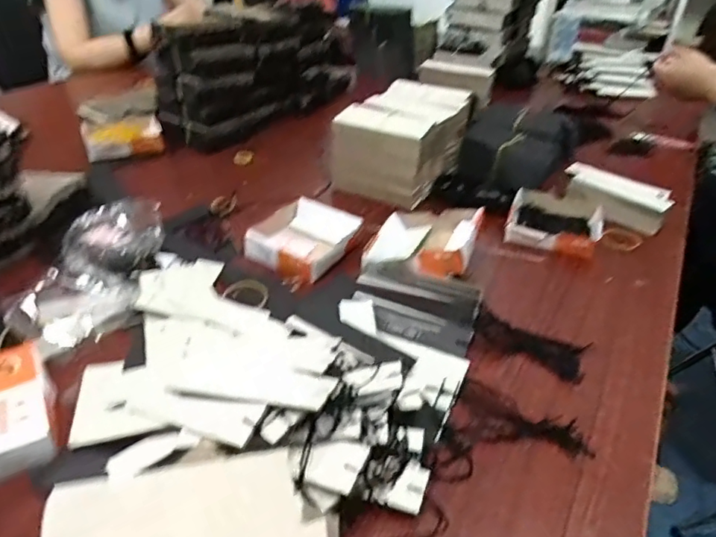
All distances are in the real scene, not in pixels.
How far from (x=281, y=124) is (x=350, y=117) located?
0.337 m

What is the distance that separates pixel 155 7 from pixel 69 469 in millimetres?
1486

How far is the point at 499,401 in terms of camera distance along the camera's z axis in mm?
486

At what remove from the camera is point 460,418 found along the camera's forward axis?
462 millimetres

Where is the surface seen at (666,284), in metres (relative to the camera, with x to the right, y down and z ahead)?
(0.358, 0.019, 0.641)

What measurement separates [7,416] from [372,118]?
0.572 metres

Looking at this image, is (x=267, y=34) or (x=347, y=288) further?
(x=267, y=34)

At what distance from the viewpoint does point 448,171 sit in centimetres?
83.8

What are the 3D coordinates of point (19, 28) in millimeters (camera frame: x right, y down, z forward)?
(-996, -706, 1627)

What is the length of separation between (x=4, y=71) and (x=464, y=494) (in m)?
1.841

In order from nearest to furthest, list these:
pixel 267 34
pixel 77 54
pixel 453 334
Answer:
1. pixel 453 334
2. pixel 267 34
3. pixel 77 54

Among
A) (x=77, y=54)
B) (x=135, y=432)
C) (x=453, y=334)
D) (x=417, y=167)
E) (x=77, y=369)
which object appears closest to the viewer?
(x=135, y=432)

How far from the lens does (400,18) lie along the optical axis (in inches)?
50.59

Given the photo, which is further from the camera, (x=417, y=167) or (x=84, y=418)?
(x=417, y=167)

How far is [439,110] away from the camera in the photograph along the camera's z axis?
805 mm

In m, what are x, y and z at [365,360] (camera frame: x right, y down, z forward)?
(0.007, 0.082, 0.490)

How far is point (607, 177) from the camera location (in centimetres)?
79.5

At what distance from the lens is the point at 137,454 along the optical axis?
38.8cm

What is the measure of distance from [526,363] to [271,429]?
0.277 metres

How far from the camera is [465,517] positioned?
1.291 ft

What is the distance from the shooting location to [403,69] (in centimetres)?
130.2

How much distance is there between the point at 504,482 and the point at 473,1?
117.5 cm

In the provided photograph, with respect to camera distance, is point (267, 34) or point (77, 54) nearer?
point (267, 34)
